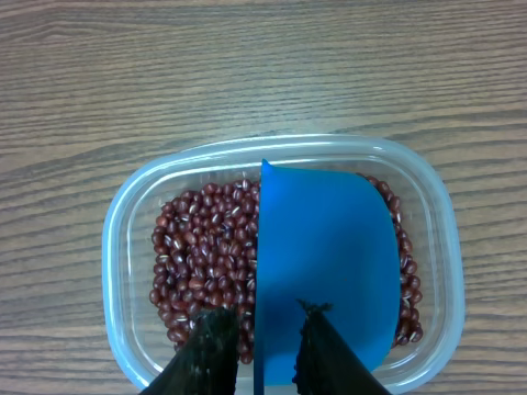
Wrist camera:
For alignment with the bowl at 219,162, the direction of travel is left.
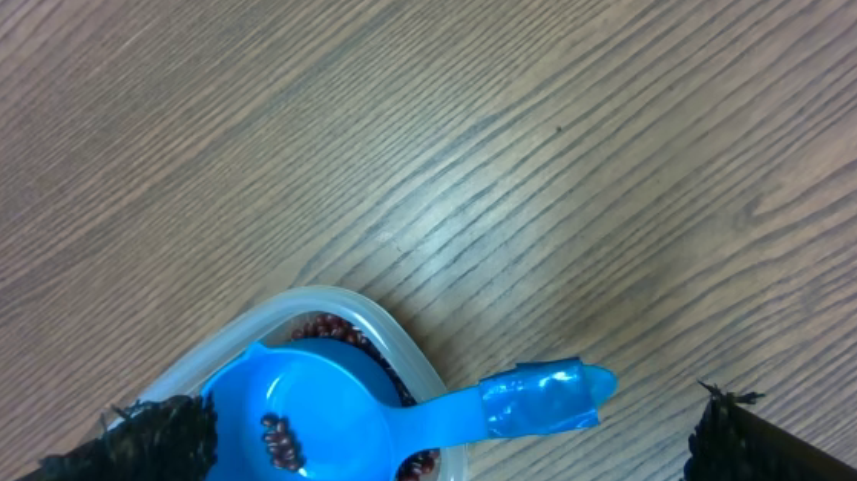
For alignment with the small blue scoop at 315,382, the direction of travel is left.
